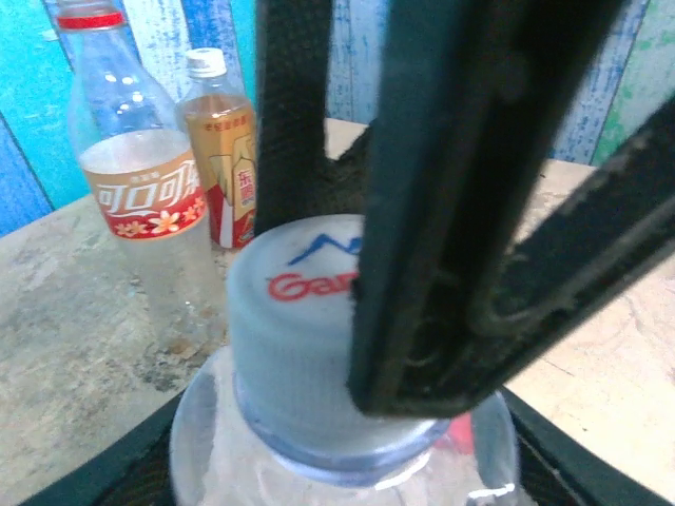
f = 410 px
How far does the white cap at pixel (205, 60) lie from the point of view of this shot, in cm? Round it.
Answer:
33
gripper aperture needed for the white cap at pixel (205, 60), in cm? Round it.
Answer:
3
